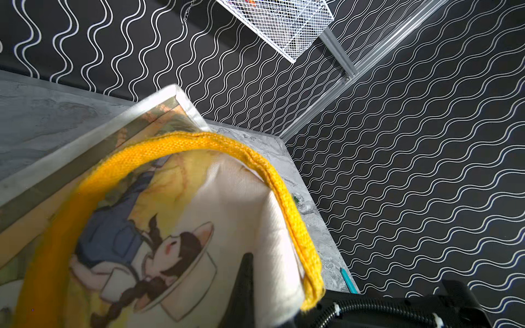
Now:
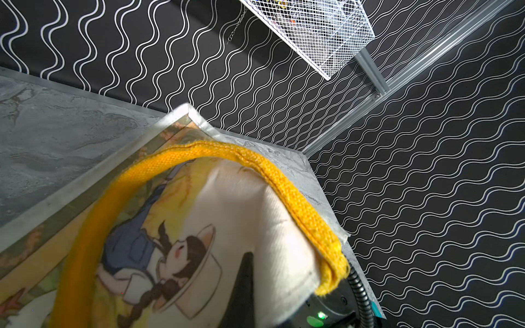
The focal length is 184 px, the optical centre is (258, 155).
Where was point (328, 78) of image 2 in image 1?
[293, 61]
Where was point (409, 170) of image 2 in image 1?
[374, 149]
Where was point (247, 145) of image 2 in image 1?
[221, 131]
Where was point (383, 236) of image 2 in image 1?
[353, 210]
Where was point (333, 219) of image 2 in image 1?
[308, 199]
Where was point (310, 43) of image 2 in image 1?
[270, 25]
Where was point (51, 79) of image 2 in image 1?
out of view
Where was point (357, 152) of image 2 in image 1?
[330, 134]
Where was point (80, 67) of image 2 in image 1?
[23, 52]
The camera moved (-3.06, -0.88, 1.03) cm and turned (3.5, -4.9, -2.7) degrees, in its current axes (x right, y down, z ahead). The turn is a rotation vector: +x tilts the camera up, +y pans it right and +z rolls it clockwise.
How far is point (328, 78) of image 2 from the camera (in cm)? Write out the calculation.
Same point in image 1: (293, 61)
Lens distortion: small, but non-square pixels can throw off triangulation
Depth ≈ 38.7 cm
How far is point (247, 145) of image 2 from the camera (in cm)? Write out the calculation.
Same point in image 1: (221, 131)
Lens distortion: small
Corrected for the turn = (221, 131) rotated by (-3.5, 4.9, 2.7) degrees = (238, 141)
Disparity in x = 238 − 247 = -9 px, too small to triangulate
Depth ≈ 59.8 cm
